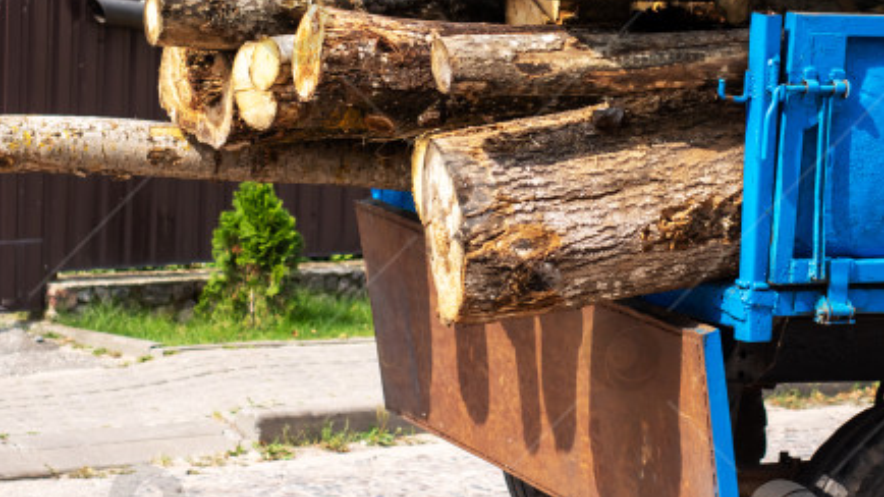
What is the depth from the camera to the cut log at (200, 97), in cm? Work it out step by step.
Edges: (215, 49), (216, 149)
Actual size parallel to the image plane ≈ 29.5 cm
Apparent size = √((216 − 215)² + (149 − 49)²) = 100 px
Focal length ≈ 2040 px
Depth = focal length × actual size ÷ apparent size = 2040 × 29.5 ÷ 100 = 601.8 cm
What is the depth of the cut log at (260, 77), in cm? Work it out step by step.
Edges: (264, 36), (264, 131)
Actual size parallel to the image plane ≈ 25.9 cm
Apparent size = 131 − 36 = 95 px
Depth = focal length × actual size ÷ apparent size = 2040 × 25.9 ÷ 95 = 556.2 cm
